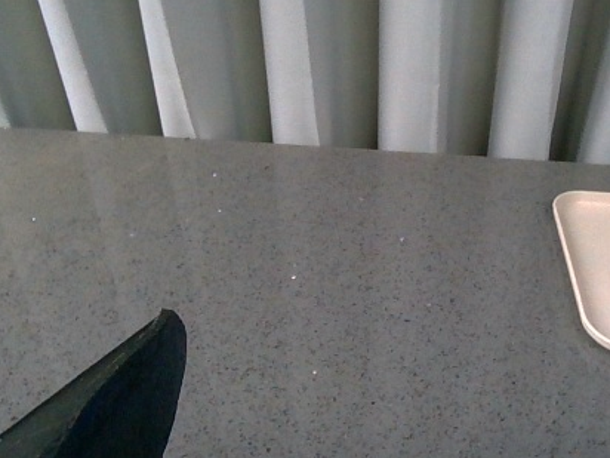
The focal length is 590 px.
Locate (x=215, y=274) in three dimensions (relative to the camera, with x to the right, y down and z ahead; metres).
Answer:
(-0.074, 0.038, 0.507)

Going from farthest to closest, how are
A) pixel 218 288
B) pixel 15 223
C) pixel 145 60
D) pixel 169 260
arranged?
pixel 145 60
pixel 15 223
pixel 169 260
pixel 218 288

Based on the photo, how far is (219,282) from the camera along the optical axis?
0.50 metres

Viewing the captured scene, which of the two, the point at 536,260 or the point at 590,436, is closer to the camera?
the point at 590,436

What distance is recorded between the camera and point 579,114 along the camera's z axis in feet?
2.14

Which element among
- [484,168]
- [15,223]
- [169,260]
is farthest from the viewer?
[484,168]

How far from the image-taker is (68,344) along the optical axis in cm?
44.6

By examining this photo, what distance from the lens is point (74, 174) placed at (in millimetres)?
675

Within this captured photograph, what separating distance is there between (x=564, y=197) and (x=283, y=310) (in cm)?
31.1

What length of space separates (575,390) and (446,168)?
1.066 feet

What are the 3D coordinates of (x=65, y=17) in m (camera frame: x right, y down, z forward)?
(-0.260, -0.232, 0.664)

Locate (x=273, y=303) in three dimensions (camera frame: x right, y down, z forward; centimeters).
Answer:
(-2.4, 5.8, 47.1)

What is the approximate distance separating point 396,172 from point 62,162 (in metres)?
0.38

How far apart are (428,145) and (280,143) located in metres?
0.18

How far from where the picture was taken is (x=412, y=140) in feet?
2.25

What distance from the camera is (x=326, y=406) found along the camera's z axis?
0.38 metres

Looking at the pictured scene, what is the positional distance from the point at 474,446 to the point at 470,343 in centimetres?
8.8

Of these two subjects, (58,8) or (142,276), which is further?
(58,8)

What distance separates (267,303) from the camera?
47.1 centimetres

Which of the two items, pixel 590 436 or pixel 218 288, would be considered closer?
pixel 590 436

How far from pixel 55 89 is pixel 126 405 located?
2.552 feet

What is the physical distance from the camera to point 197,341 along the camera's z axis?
1.446 feet

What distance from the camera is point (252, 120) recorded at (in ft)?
2.46
